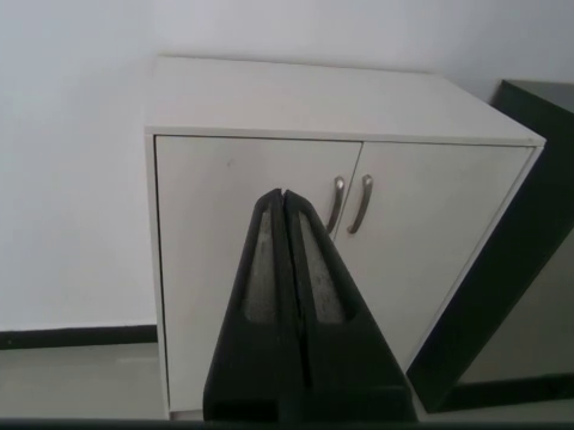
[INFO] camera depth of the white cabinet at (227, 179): 432 millimeters
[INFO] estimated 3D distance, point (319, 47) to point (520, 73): 396 millimeters
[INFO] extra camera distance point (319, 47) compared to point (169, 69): 110 millimeters
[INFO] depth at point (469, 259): 634 millimeters
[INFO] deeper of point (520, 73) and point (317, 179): Point (520, 73)
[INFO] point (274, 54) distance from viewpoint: 634 millimeters
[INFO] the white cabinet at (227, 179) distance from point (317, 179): 108 millimeters
